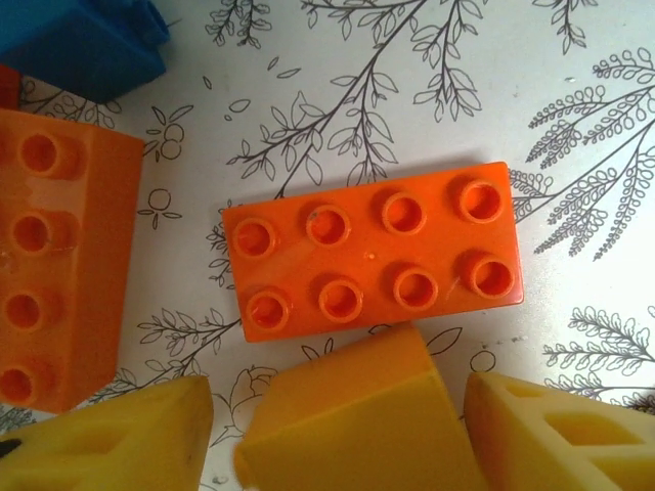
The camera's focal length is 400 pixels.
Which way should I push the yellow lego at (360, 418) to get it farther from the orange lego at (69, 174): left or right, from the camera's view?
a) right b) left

a)

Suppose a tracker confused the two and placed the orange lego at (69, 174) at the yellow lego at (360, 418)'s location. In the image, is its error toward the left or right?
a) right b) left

a)

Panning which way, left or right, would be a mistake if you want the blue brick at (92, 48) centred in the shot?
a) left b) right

b)

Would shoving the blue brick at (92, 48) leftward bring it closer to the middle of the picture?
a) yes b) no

b)

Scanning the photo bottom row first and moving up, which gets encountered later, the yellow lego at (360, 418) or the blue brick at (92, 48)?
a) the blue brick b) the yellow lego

a)

